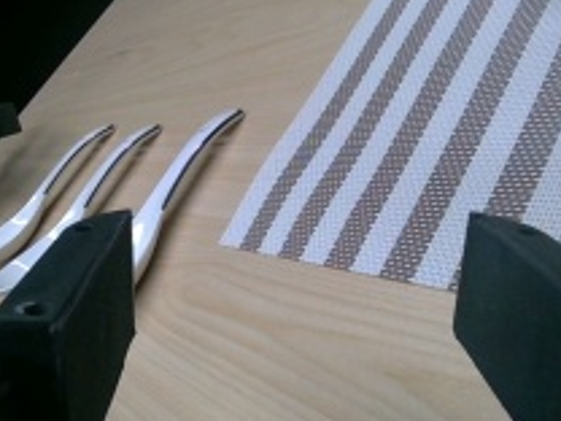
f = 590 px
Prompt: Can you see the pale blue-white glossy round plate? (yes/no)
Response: No.

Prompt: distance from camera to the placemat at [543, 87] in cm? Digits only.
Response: 18.1

